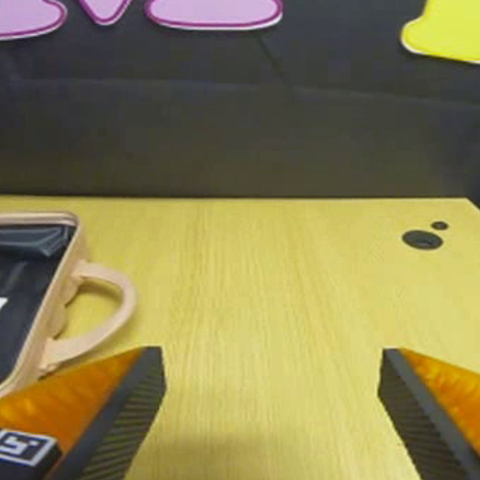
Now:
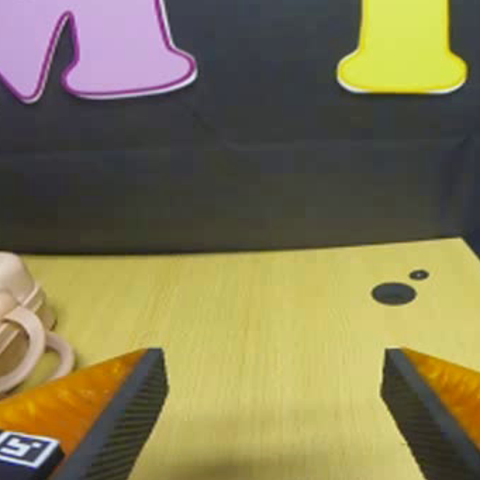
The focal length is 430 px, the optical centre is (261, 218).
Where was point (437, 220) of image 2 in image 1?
[449, 180]
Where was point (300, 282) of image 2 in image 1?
[342, 221]
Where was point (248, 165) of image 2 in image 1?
[307, 108]
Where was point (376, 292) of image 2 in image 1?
[406, 237]
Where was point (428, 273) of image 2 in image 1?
[447, 226]
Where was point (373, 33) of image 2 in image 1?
[437, 5]
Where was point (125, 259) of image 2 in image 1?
[161, 196]
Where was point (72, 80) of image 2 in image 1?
[156, 8]
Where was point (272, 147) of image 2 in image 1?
[332, 93]
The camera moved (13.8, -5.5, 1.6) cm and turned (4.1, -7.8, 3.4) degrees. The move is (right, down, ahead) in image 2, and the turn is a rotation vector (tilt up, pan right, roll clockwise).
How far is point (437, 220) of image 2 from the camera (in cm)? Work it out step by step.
Same point in image 1: (449, 180)
Lens distortion: too large to triangulate
Estimated depth ≈ 57.7 cm
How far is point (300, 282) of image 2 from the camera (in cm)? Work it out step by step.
Same point in image 1: (342, 221)
Lens distortion: too large to triangulate
Estimated depth ≈ 53.7 cm
